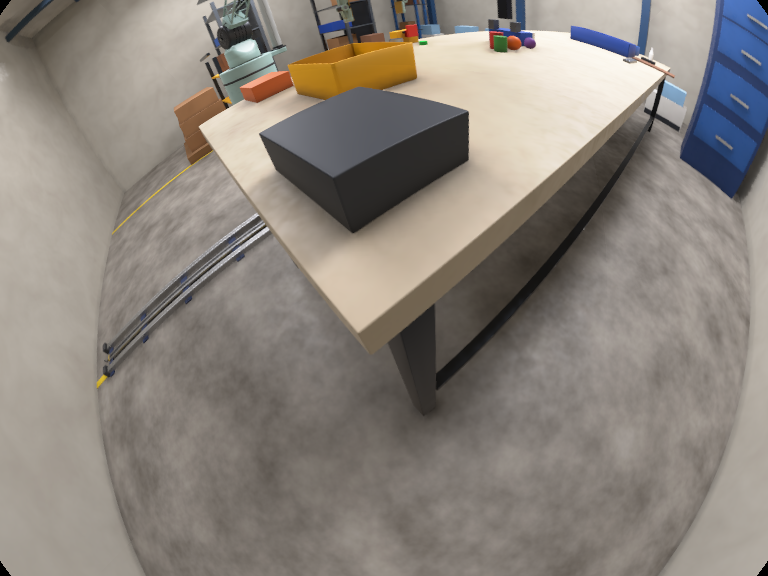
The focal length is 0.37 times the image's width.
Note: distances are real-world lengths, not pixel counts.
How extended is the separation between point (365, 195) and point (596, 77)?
0.980 meters

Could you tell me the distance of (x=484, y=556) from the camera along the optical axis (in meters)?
0.621

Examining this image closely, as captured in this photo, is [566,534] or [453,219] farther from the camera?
[566,534]

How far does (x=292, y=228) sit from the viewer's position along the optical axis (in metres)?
0.302

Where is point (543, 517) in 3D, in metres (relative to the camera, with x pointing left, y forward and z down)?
(-0.561, 0.654, 0.808)

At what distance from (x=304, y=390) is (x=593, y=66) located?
1801 millimetres

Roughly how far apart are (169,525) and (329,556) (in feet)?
2.858

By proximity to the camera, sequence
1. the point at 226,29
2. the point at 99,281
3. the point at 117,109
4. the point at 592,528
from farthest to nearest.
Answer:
the point at 117,109 > the point at 99,281 > the point at 226,29 > the point at 592,528

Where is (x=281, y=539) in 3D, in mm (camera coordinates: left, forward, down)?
(396, 740, 971)

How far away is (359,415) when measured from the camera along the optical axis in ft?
3.296

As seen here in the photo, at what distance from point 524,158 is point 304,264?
0.990ft

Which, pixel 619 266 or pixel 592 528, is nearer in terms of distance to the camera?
pixel 592 528

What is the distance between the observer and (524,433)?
852mm

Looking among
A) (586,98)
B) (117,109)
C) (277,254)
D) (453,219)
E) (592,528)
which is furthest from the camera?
(117,109)

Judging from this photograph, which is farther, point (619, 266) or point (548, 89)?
point (619, 266)

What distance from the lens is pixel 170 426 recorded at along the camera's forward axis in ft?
3.462

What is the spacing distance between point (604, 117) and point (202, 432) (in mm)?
1782

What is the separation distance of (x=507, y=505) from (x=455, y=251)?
0.988 meters

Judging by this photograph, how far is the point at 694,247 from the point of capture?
42.06 inches

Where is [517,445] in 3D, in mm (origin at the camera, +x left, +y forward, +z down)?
(-479, 834, 566)

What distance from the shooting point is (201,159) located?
2941mm

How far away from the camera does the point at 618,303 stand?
3.390 feet

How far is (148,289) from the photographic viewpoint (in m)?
1.677
